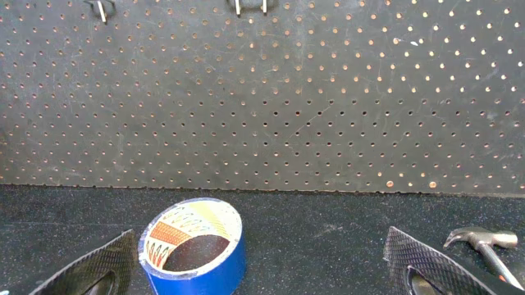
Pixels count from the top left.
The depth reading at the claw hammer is 10 inches.
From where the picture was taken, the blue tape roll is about 11 inches away.
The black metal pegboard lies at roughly 12 inches from the camera.
